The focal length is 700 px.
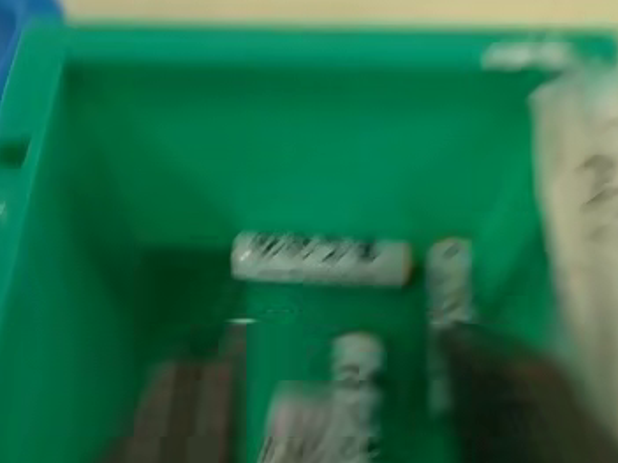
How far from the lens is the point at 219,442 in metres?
0.06

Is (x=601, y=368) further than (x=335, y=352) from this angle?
No

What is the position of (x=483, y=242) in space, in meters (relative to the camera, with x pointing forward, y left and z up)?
(0.182, -0.044, -0.003)

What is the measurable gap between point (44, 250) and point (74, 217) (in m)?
0.02

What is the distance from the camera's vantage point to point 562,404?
0.231ft

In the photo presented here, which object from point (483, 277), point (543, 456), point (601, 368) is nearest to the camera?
point (543, 456)

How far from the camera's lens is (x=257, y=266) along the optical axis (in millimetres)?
187

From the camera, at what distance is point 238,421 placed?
0.231 ft

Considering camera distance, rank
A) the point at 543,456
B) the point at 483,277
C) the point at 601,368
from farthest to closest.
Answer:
the point at 483,277 > the point at 601,368 > the point at 543,456

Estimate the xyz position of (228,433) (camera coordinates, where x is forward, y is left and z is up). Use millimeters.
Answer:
(66, 8, -20)

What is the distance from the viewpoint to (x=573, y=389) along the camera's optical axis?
7.3 centimetres

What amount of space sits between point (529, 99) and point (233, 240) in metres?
0.08

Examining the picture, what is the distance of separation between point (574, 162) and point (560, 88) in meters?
0.02

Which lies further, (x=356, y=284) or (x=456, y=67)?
(x=356, y=284)

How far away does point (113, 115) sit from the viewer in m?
0.15

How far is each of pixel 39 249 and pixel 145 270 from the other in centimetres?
6.2

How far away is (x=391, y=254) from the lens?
0.19 m

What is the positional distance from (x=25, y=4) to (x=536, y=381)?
0.486 ft

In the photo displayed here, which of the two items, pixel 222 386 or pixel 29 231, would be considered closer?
pixel 222 386

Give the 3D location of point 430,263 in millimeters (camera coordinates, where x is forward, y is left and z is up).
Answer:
(189, -32, -9)

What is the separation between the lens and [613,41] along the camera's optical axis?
142 millimetres

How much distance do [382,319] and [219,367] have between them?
11.9 cm

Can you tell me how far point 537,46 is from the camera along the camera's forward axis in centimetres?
14.0
